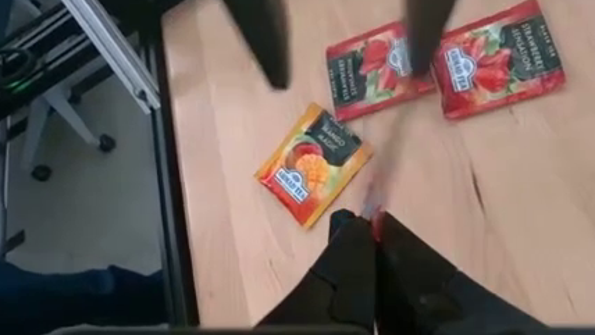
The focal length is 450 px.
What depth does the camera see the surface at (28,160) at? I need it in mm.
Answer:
about 2001 mm
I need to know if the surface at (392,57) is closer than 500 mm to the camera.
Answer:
yep
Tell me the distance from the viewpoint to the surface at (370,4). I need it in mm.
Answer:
about 352 mm
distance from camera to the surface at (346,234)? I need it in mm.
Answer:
about 91 mm
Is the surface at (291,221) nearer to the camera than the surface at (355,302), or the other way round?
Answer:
the surface at (355,302)
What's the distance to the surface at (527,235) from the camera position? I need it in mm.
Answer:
about 255 mm
